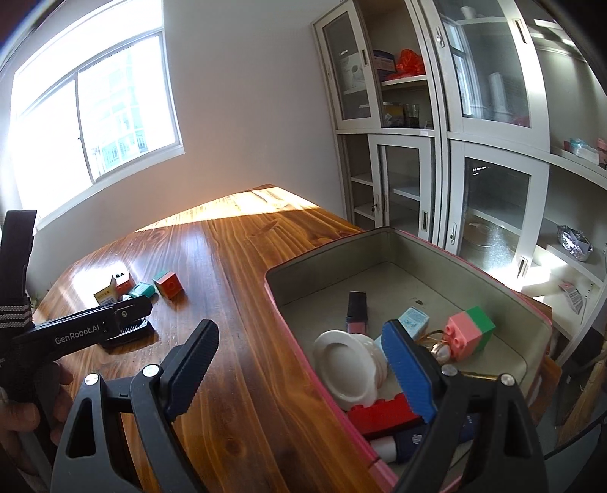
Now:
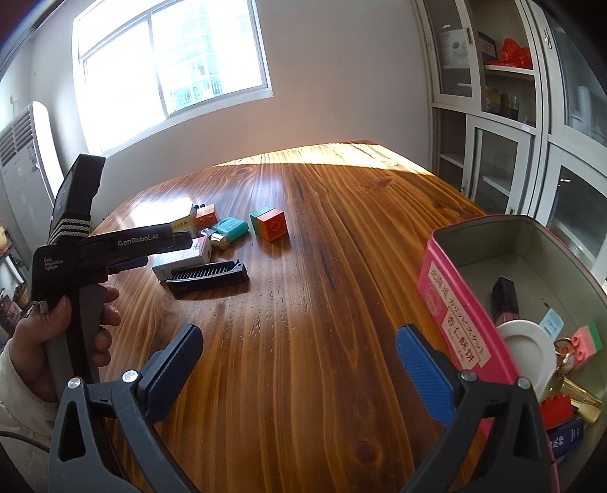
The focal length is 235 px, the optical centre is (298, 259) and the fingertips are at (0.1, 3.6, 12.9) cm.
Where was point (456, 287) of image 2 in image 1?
[275, 316]
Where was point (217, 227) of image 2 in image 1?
[132, 292]
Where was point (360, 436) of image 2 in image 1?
[227, 435]
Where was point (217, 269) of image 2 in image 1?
[131, 327]
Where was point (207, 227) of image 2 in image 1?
[125, 293]
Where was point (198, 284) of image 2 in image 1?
[120, 340]
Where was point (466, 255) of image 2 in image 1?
[322, 280]
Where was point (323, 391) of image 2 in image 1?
[201, 405]
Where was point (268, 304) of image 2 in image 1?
[165, 350]
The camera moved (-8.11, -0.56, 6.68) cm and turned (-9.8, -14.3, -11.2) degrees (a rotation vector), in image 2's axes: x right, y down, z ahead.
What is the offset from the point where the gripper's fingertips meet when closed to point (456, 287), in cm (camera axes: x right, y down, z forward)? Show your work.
Match in image 1: (275, 316)
Lens distortion: too large to triangulate
Depth ~ 13.1 cm
Right of the camera ~ 10.7 cm
Down from the camera ~ 1.9 cm
Offset = (right, down, depth) - fingertips = (10.7, 1.9, 13.1) - (0.1, 3.6, 12.9) = (10.6, -1.7, 0.2) cm
Between the fingers? no
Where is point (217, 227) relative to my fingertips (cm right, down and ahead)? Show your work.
Match in image 1: (132, 292)
Lens distortion: too large to triangulate
Depth ~ 32.6 cm
Right of the camera ~ -11.9 cm
Down from the camera ~ -4.7 cm
Offset = (right, down, depth) - fingertips = (-11.9, -4.7, 32.6) - (0.1, 3.6, 12.9) = (-12.0, -8.3, 19.7) cm
Between the fingers? no
